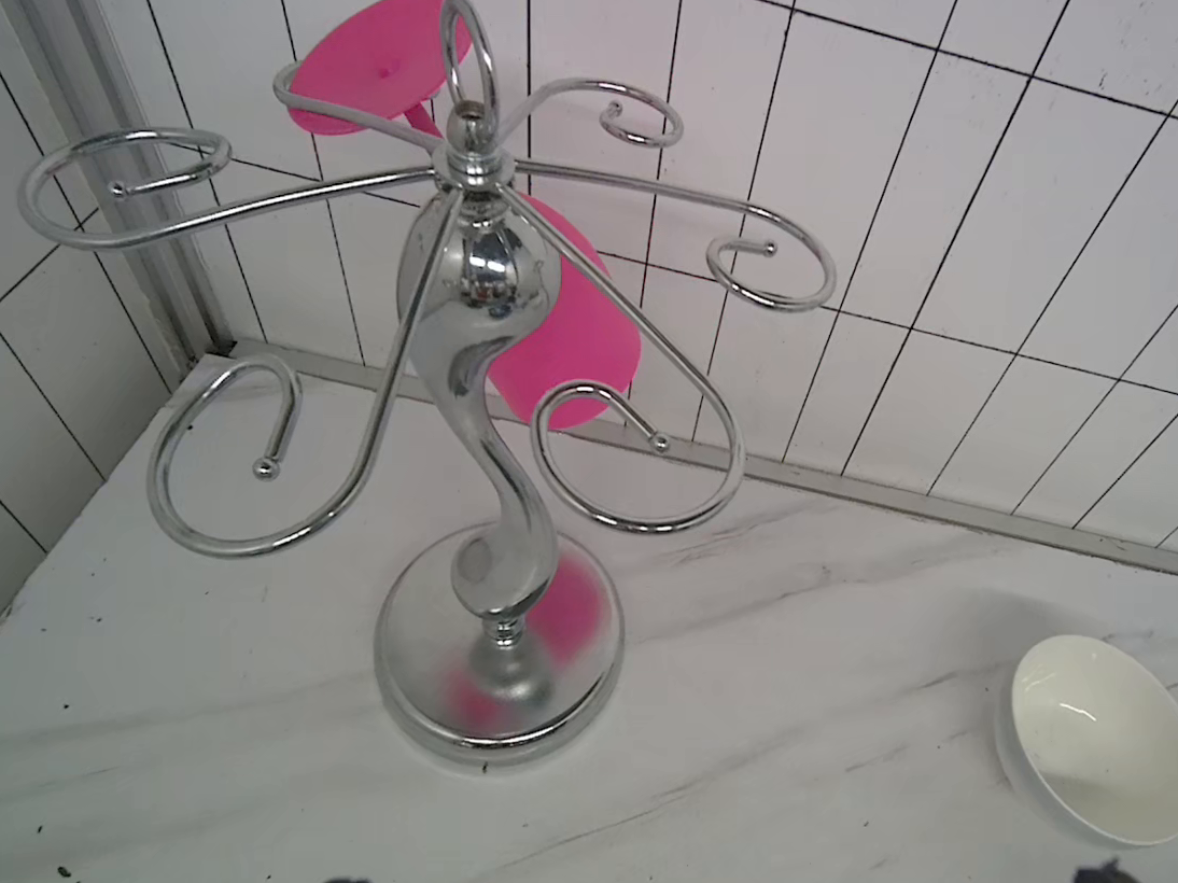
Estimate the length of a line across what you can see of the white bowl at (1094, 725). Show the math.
True size ≈ 9.8 cm
Edge pixels: (1064, 810), (1148, 670)
Size in the image = √((1148 − 1064)² + (810 − 670)²) = 163 px
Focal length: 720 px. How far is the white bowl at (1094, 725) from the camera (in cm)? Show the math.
Distance from the camera = focal length × true size / size in the image = 720 × 9.8 / 163 = 43.3 cm
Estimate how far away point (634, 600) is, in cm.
48.8
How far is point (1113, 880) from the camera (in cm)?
8.7
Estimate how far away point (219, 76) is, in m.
0.420
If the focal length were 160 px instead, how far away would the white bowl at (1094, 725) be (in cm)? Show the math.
Distance from the camera = focal length × true size / size in the image = 160 × 9.8 / 163 = 9.6 cm
